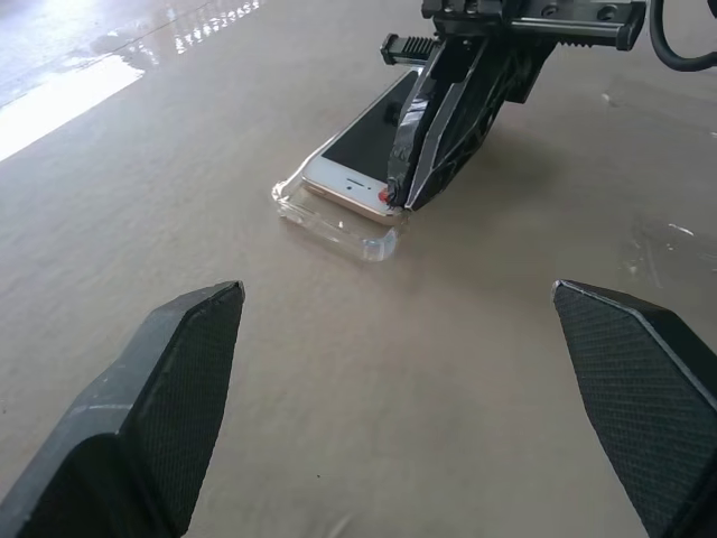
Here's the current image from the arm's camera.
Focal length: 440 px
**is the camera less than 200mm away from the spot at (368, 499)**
Yes.

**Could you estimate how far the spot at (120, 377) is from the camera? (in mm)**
It's about 63mm away.

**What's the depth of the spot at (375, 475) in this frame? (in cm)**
Depth: 13cm.

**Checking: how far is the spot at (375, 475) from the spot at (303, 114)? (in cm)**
About 19cm, straight-line.

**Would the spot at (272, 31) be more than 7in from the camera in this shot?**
Yes.

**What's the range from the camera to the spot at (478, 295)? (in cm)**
The depth is 17cm.

